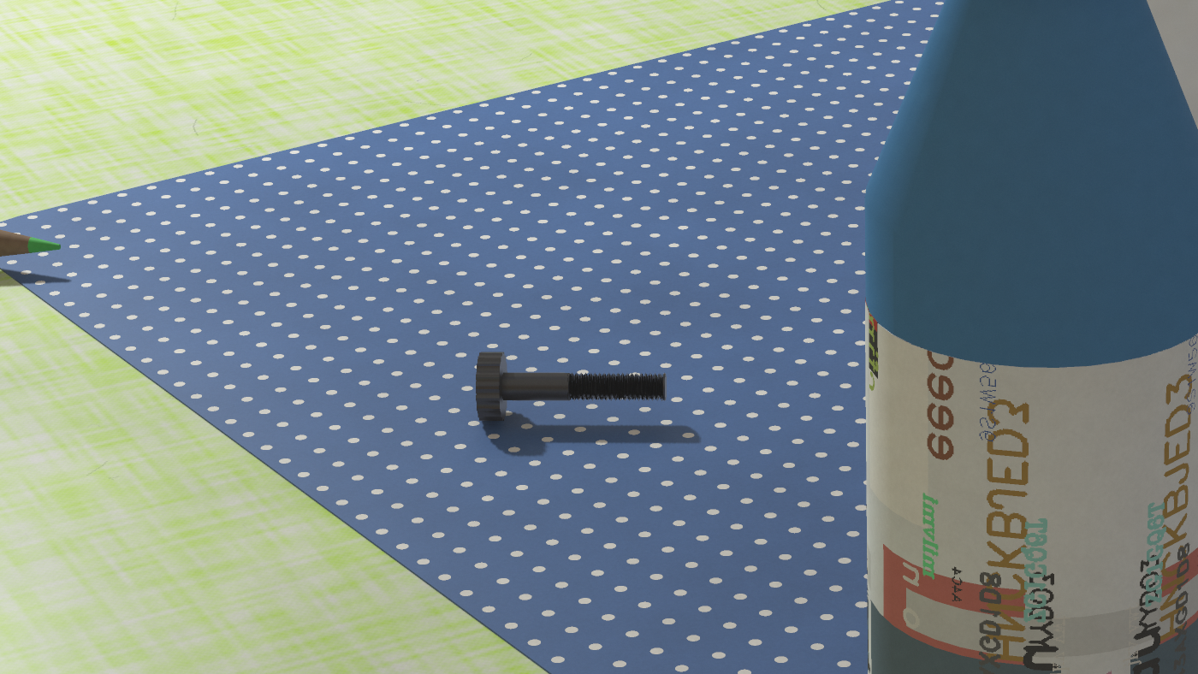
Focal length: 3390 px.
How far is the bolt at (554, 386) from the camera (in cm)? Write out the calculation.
True size ≈ 3.9 cm
Opposite edges: (476, 386), (666, 386)
Size in pixels = 666 - 476 = 190 px
Distance from the camera = focal length * true size / size in pixels = 3390 * 3.9 / 190 = 69.6 cm
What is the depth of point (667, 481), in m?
0.676
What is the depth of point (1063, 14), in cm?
47.2
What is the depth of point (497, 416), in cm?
70.1
